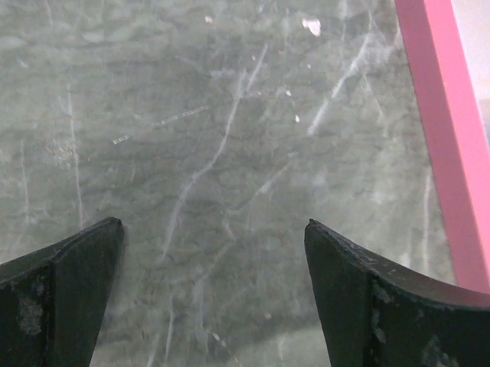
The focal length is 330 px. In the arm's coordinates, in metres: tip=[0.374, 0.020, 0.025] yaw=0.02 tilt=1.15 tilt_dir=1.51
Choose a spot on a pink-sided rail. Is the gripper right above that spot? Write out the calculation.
Pink-sided rail: at (484, 254)
Spot straight below the gripper: (207, 228)
Offset right in the image ≈ 0.144 m
Offset up in the image ≈ -0.011 m
Image right, in the arm's axes = (cos(yaw), sin(yaw)) = (cos(0.02), sin(0.02)) = (1.000, 0.020)
Image up, in the arm's axes = (-sin(yaw), cos(yaw)) = (-0.020, 1.000)
Move = offset right × image right + offset up × image up = 0.144 × (1.000, 0.020) + (-0.011) × (-0.020, 1.000) = (0.144, -0.008) m
Goal = tip + move = (0.374, 0.020) + (0.144, -0.008) = (0.518, 0.012) m
Length of the move = √(0.144² + (-0.008)²) = 0.144 m
Lined up (within 0.02 m)? 0.144 ≥ 0.02, so no
